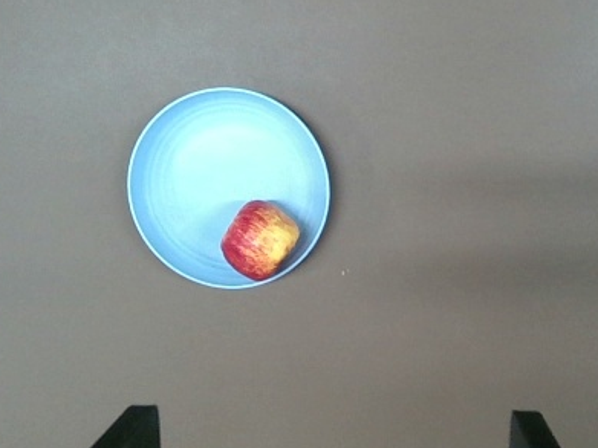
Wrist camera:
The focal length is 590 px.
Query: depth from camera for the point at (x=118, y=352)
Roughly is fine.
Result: 67 cm
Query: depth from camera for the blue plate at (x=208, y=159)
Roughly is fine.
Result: 61 cm
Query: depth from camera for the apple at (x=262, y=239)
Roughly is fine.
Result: 55 cm
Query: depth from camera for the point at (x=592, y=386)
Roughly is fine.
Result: 61 cm
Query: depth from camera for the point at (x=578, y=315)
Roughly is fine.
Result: 60 cm
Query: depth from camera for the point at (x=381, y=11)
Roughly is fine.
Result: 57 cm
